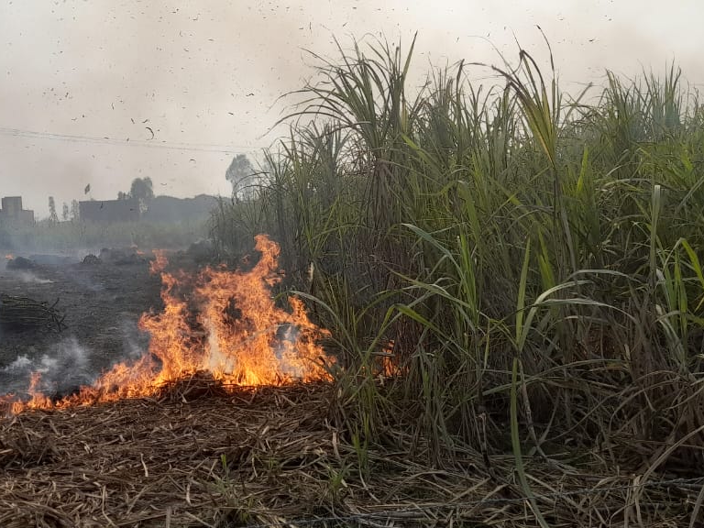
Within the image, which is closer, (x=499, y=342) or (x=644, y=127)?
(x=499, y=342)

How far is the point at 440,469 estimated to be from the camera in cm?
227

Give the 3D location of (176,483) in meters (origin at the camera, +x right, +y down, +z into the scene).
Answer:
(-0.62, 0.77, 2.27)

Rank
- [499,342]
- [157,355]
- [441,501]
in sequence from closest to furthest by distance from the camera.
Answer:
[441,501] < [499,342] < [157,355]

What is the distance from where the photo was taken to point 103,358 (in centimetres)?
551

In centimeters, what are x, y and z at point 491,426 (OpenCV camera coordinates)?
(51, 60, 247)

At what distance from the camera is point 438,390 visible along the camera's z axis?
234 centimetres

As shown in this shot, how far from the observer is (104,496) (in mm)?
2169

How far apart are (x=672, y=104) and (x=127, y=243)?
22.7m

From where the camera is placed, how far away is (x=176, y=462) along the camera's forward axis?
2495 millimetres

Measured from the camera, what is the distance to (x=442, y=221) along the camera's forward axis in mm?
2653

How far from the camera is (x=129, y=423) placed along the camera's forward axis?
10.3 feet

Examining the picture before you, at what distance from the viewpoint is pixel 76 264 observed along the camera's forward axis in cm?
1602

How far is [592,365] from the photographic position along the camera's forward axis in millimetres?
2455

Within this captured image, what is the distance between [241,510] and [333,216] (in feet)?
6.44

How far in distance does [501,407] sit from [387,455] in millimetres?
517

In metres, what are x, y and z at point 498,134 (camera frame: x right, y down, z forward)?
(0.64, -0.57, 2.95)

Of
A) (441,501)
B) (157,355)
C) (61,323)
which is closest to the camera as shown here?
(441,501)

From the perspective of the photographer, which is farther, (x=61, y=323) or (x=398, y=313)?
(x=61, y=323)

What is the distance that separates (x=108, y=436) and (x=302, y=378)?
1.16m

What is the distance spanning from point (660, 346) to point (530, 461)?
658 millimetres

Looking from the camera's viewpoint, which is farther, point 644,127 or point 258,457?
point 644,127

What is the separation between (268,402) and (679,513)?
1997mm
